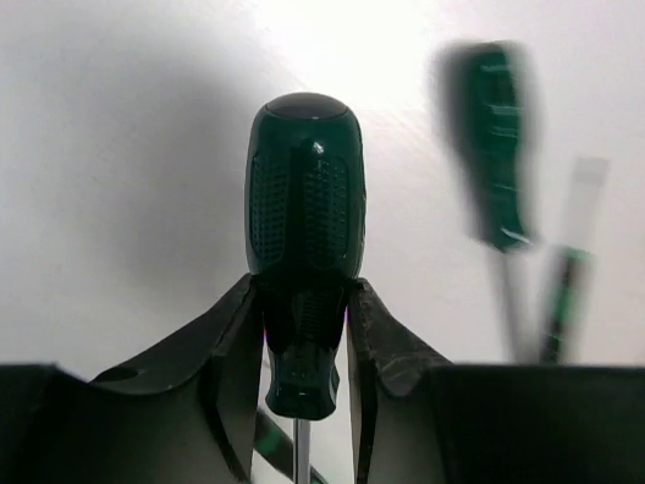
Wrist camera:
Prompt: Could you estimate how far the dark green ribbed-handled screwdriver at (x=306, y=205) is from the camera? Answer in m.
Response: Approx. 0.116 metres

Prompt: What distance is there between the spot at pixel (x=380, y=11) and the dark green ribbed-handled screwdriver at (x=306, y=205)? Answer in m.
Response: Approx. 0.126 metres

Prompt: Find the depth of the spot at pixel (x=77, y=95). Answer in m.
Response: Approx. 0.200 metres

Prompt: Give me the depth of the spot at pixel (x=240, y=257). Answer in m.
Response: Approx. 0.235 metres

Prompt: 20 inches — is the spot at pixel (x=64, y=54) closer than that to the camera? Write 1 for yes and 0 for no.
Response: 1

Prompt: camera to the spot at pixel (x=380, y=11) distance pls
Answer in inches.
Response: Approx. 7.9 inches

